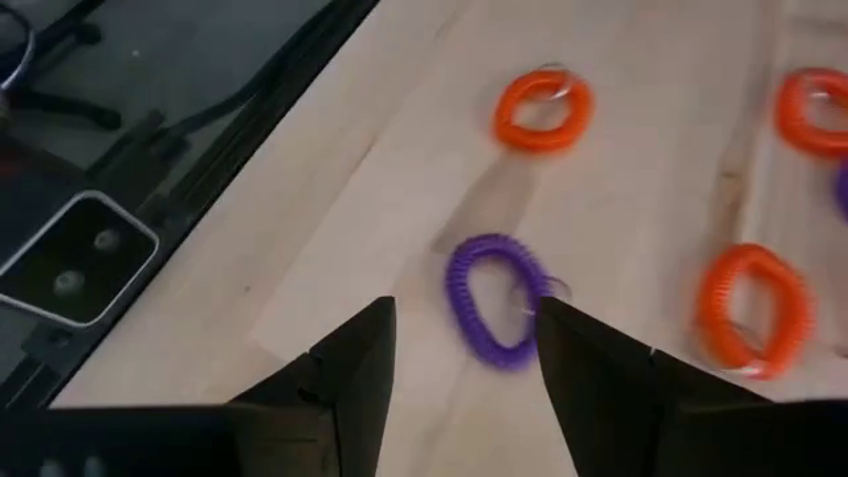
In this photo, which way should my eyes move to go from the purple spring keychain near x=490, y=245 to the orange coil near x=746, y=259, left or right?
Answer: right
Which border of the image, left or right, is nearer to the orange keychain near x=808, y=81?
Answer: right
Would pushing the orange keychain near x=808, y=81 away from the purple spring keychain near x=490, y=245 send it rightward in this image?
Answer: yes
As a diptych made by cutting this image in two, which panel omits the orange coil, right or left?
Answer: left
